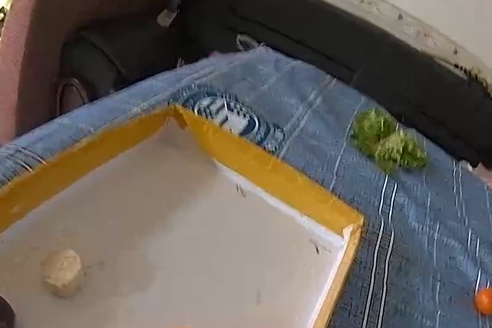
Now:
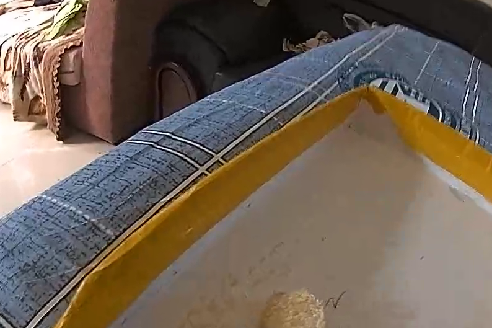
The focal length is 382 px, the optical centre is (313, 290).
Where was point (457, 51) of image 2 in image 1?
[313, 72]
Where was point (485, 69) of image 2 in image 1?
[339, 88]
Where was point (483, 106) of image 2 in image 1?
[314, 119]
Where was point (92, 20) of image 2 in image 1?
[8, 33]
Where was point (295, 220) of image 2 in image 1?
[89, 209]
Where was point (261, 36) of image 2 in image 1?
[159, 55]
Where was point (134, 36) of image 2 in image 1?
[42, 51]
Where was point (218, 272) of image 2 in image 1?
[28, 241]
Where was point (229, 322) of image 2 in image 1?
[28, 272]
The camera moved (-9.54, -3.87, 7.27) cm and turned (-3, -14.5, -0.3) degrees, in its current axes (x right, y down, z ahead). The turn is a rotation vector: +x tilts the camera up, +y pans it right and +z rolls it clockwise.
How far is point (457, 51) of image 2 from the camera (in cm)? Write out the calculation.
Match in image 1: (313, 72)
Lens distortion: too large to triangulate
Depth by eye ≈ 55.4 cm
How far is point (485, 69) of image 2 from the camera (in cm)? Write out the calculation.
Match in image 1: (339, 88)
Lens distortion: too large to triangulate
Depth by eye ≈ 56.0 cm
